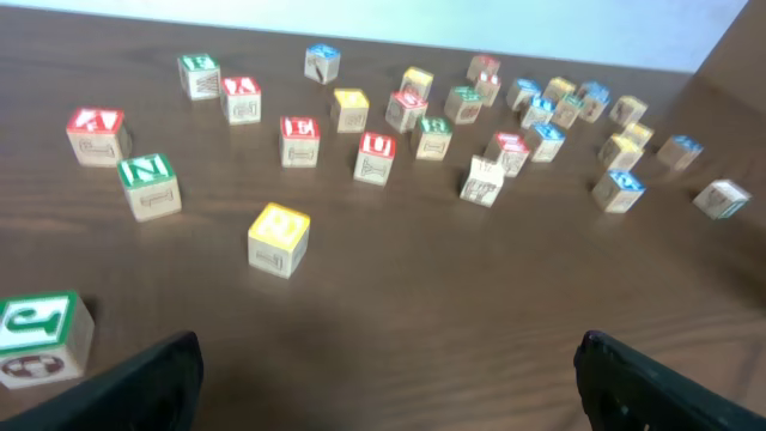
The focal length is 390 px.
Would tapping the block @ (46, 327) from the left move it closer to the middle of the image?

yes

Under the convention that brightness falls off with distance from the lens in a depth image, which object shows up more dimly, the yellow-faced cube @ (278, 234) or the green-faced cube @ (198, 66)?

the green-faced cube

Relative to the green-faced cube @ (198, 66), does the yellow-faced cube @ (278, 234) belong to the background or the foreground of the shot?

the foreground

Which of the block @ (46, 327) or the yellow-faced cube @ (278, 234) would come nearer the other if slid leftward in the camera's view?

the yellow-faced cube

Coming at the green-faced cube @ (198, 66) from the side opposite the gripper: is that from the left or right in the image?

left

In a top-to-bottom list of what's in the photo, would the yellow-faced cube @ (278, 234) be placed after the green-faced cube @ (198, 66)?

yes

